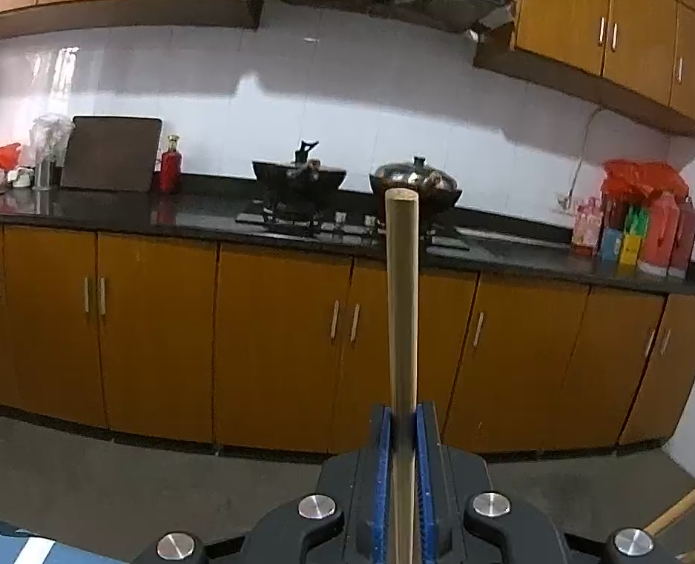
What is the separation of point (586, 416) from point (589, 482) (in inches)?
10.64

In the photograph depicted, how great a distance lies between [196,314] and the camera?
1300 millimetres

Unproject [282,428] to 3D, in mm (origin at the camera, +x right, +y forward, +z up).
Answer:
(-218, 1433, -474)

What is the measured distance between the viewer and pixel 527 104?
1.786 metres

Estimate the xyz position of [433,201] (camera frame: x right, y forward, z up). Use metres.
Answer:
(0.282, 1.490, 0.271)

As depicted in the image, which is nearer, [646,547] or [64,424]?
[646,547]

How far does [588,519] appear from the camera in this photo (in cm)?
126.1

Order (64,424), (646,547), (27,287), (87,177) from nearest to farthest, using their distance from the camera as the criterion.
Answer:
(646,547)
(27,287)
(64,424)
(87,177)

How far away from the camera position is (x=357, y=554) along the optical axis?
69 mm

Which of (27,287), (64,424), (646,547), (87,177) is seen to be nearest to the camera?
(646,547)

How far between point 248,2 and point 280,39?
1.014 ft

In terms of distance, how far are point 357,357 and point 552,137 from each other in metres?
1.321

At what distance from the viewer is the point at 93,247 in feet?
3.979

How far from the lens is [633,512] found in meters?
1.279

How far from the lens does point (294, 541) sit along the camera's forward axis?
0.069 metres

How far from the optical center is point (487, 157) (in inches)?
72.07

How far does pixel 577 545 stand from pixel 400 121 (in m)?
1.845

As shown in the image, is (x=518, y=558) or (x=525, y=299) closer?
(x=518, y=558)

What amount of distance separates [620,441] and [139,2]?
2544 mm

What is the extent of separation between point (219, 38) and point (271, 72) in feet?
0.906

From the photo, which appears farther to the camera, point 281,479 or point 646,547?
point 281,479

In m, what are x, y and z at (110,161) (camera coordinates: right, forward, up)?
(-0.964, 1.630, 0.487)

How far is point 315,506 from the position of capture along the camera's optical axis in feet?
0.257
